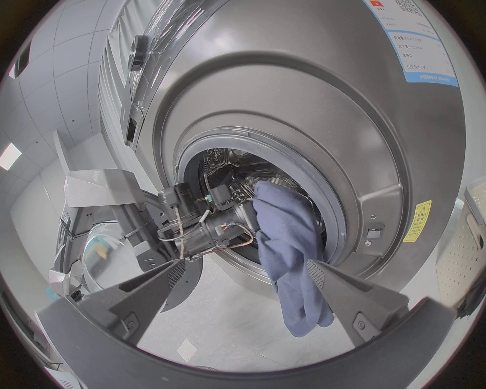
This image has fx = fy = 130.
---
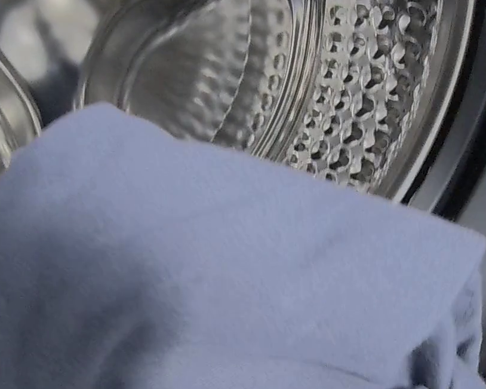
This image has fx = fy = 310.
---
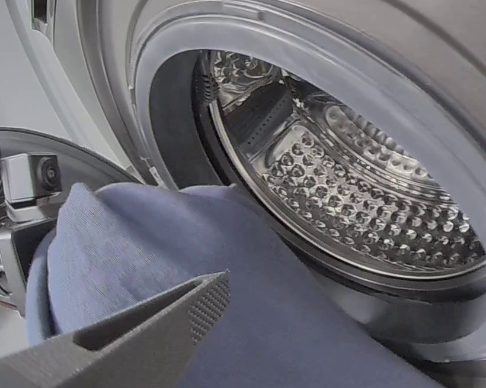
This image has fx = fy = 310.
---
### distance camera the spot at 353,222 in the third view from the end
11.4 centimeters

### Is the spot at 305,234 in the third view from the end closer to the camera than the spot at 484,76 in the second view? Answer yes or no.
no

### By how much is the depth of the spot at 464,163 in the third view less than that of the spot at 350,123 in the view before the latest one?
19.4 centimeters

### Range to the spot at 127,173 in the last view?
36.7 centimeters

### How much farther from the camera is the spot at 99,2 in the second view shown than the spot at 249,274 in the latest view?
4.7 centimeters

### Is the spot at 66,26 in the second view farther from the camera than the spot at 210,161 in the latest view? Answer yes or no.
no

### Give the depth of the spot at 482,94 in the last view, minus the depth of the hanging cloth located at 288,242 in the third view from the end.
-9.2 centimeters

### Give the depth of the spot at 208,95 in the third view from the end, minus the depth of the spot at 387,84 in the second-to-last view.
-12.6 centimeters

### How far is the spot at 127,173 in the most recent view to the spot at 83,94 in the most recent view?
11.0 centimeters

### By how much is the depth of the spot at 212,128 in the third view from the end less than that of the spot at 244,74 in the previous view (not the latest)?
18.9 centimeters

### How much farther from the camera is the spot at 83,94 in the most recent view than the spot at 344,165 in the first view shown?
27.1 centimeters

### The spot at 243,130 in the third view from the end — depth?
12.1 centimeters

